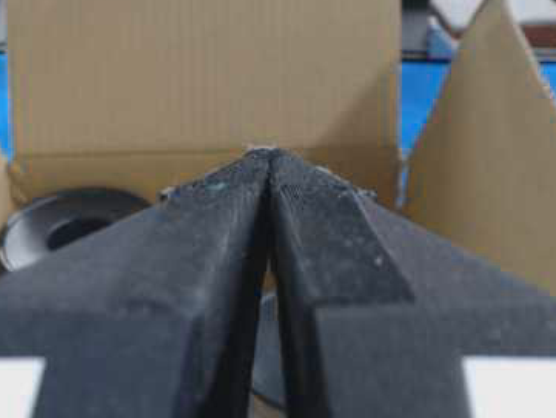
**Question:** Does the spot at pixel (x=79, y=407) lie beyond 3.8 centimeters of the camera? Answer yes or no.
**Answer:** Yes

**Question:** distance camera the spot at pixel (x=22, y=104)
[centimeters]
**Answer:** 47.4 centimeters

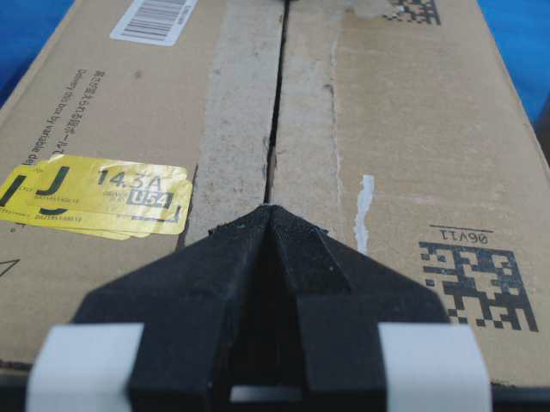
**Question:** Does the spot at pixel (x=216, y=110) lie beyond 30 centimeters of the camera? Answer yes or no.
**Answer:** No

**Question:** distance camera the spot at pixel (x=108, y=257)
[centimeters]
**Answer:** 17.9 centimeters

